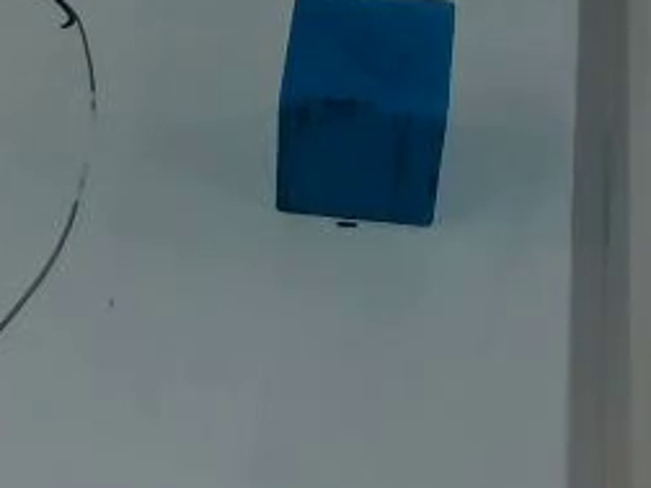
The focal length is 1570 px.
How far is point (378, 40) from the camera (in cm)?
46.5
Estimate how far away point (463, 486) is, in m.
0.423
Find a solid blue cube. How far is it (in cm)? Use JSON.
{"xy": [368, 60], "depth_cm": 46.0}
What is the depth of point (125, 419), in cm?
44.2
